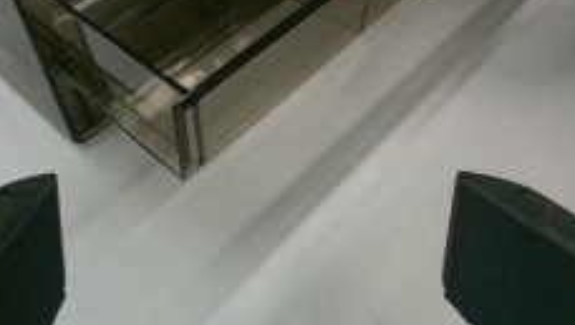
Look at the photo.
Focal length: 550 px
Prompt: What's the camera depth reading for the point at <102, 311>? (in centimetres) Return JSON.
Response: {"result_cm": 16}

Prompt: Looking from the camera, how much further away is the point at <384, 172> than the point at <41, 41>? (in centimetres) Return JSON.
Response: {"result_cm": 4}

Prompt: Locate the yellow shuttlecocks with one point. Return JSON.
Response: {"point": null}

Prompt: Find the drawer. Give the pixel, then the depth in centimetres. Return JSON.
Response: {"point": [205, 102], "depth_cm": 13}

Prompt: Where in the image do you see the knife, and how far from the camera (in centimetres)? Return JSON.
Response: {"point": null, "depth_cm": null}

